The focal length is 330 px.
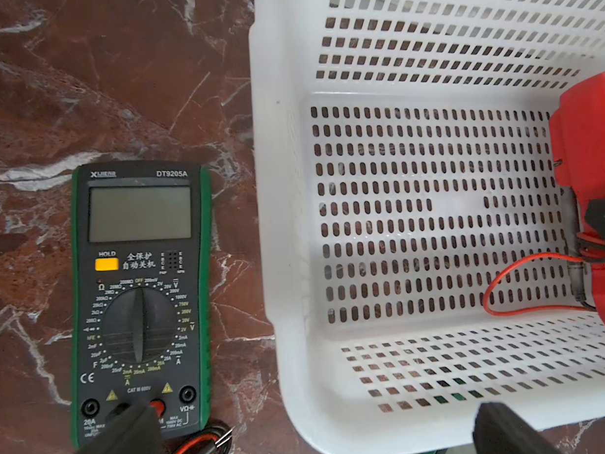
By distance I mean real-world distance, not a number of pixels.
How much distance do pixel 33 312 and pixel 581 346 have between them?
37.0 cm

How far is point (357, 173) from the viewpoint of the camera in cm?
27.7

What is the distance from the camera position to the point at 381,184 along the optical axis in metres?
0.278

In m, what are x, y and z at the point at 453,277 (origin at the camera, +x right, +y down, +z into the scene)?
(0.128, 0.040, 0.273)

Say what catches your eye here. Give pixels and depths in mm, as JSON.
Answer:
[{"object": "red multimeter", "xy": [586, 145], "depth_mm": 245}, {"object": "green multimeter", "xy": [141, 287], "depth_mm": 216}]

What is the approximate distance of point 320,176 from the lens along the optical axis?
271 mm

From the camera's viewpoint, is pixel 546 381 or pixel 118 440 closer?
pixel 118 440

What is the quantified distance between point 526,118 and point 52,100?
0.406 meters

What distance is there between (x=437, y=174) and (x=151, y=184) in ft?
0.756

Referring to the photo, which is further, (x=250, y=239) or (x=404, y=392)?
(x=250, y=239)

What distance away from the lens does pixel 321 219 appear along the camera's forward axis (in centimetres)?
26.6

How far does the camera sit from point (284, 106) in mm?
170

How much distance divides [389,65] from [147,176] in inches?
7.86

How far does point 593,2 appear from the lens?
0.765 feet

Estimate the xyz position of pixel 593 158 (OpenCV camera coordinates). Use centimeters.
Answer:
(21.9, -4.8, 24.0)

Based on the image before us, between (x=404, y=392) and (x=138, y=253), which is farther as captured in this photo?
(x=138, y=253)

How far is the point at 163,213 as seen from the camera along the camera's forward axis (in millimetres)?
230

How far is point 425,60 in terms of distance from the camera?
0.265m
